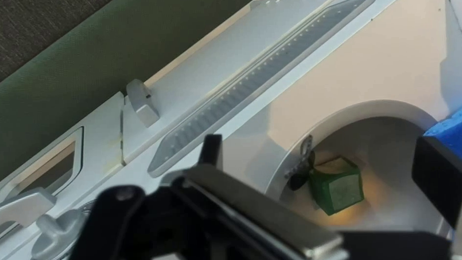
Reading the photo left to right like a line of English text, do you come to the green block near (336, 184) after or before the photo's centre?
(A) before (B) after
B
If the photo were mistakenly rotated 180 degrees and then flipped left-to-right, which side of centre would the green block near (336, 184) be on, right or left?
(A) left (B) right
B
